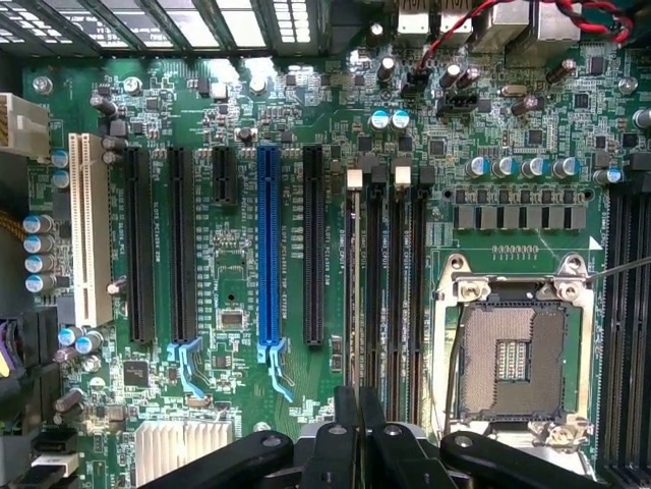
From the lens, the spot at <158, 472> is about 0.191 metres away.
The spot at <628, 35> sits 0.178 metres from the camera.
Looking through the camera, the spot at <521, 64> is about 0.182 metres away.
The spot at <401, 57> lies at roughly 0.183 metres from the camera.
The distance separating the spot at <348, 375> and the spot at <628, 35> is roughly 0.201 metres.
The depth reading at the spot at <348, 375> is 0.194 metres.
